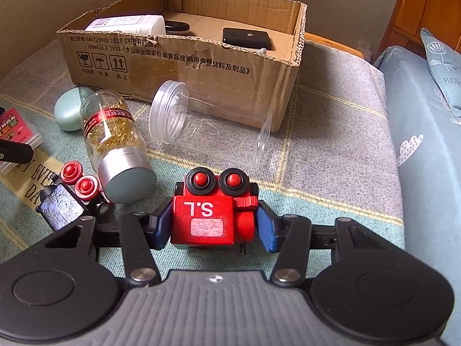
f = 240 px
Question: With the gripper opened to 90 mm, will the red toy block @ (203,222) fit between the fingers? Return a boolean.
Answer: True

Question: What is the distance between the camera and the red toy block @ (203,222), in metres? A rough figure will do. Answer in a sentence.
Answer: The depth of the red toy block @ (203,222) is 0.12 m.

